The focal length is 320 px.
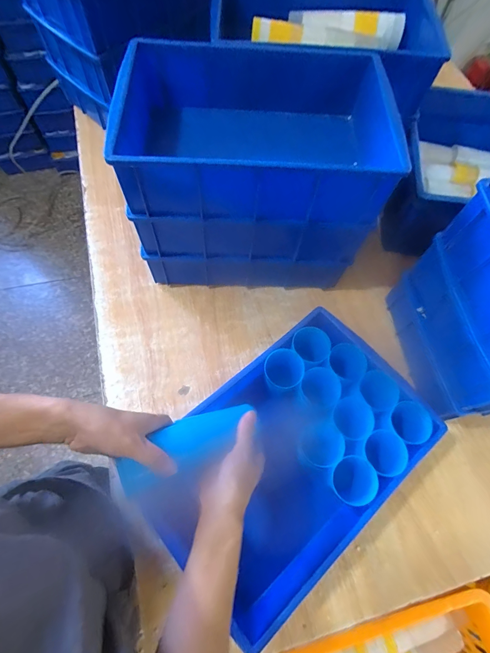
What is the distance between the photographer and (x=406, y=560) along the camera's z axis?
1.665 ft

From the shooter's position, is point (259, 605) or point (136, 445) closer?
point (136, 445)

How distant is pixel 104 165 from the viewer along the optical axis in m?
0.774

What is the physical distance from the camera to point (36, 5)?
0.770 m

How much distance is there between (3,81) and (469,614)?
8.125ft

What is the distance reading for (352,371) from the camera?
520mm

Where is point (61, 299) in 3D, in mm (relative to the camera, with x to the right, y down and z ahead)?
(-865, -127, 1510)

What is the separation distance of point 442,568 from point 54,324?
5.094 ft

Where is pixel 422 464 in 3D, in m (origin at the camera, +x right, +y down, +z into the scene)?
(0.317, 0.248, 0.574)

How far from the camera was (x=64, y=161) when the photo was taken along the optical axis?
1.797 meters

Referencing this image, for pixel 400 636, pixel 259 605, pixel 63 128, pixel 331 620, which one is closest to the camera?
pixel 259 605

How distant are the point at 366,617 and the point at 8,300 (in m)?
1.757

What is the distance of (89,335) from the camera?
1.418 meters

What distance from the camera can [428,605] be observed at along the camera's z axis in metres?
0.482

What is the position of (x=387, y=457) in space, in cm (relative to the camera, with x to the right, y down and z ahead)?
(20.5, 18.9, 46.1)

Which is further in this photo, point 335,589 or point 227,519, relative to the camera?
point 335,589

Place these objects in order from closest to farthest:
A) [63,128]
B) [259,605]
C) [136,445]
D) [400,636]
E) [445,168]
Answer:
[136,445], [259,605], [400,636], [445,168], [63,128]

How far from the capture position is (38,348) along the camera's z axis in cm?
142.3

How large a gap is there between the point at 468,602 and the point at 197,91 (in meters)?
0.967

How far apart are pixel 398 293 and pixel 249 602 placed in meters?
0.558

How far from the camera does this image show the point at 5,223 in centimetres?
170.3

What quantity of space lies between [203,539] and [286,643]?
0.894 feet

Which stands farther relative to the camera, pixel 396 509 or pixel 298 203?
pixel 396 509
